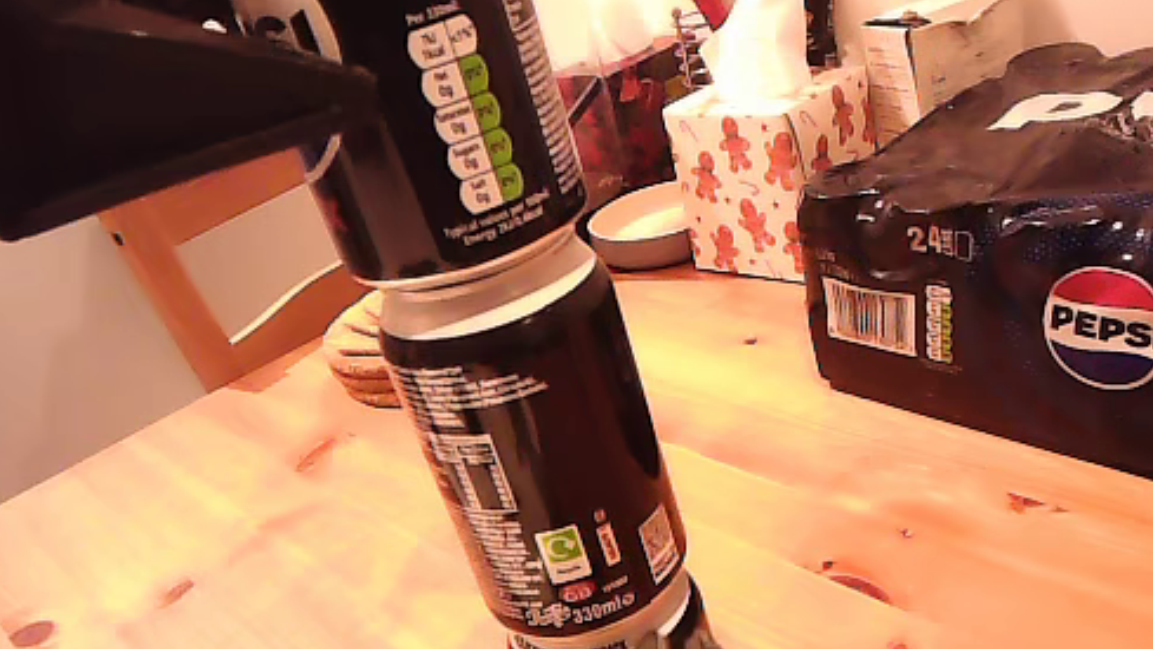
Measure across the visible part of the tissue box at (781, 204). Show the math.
Real size ≈ 12.2 cm
Endpoints: (766, 103), (793, 280)
Apparent size = √((793 − 766)² + (280 − 103)²) = 179 px
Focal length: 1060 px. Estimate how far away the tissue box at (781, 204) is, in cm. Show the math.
Depth = focal length × real size ÷ apparent size = 1060 × 12.2 ÷ 179 = 72.2 cm
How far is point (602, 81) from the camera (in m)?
0.90
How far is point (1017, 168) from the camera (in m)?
0.52
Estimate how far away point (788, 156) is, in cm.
69.5
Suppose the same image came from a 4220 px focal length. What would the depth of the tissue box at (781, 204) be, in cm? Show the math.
Depth = focal length × real size ÷ apparent size = 4220 × 12.2 ÷ 179 = 287.6 cm
